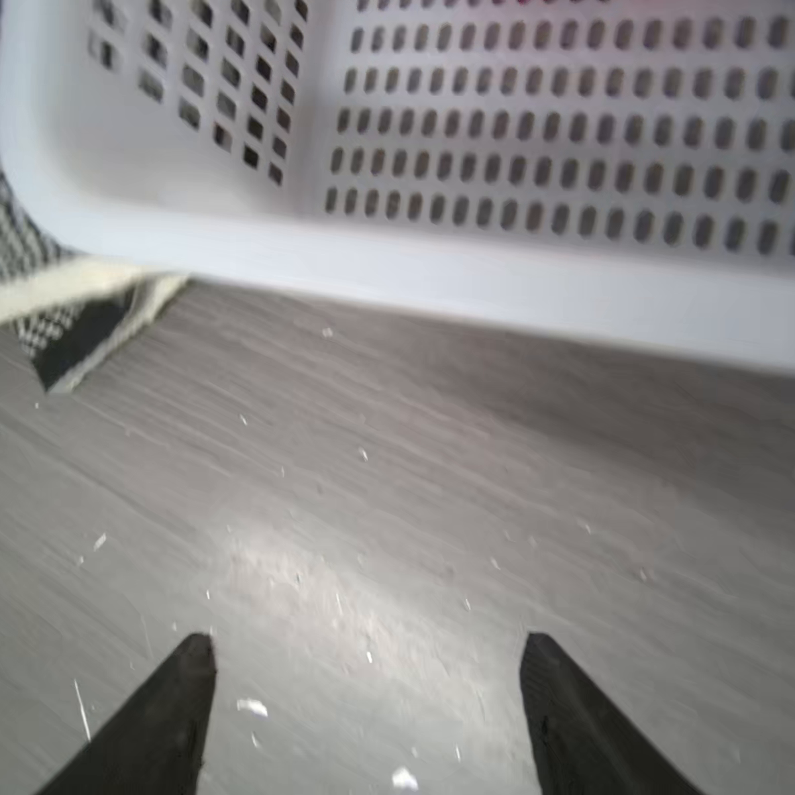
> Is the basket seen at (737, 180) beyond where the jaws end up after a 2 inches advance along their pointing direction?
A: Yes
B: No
A
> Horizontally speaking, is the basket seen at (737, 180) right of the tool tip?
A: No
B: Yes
B
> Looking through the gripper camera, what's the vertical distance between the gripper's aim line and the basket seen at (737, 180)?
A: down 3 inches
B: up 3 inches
B
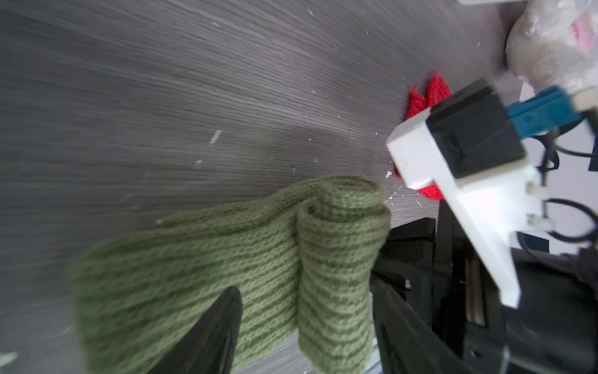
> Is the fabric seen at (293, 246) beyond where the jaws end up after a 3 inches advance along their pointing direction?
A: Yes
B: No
B
